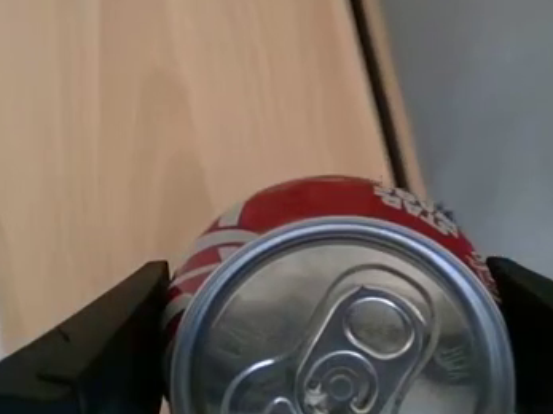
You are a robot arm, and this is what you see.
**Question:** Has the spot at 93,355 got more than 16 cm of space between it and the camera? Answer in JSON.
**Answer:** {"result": false}

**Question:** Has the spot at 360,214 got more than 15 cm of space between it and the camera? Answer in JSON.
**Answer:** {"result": false}

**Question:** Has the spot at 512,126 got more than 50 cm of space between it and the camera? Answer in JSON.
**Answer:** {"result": true}

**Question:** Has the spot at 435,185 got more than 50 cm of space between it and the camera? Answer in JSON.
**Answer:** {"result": true}

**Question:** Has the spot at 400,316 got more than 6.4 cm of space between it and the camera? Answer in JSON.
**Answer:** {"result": true}

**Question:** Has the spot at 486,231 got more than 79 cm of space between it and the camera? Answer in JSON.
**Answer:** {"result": true}

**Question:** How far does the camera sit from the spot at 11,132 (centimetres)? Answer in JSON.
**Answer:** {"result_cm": 23.5}

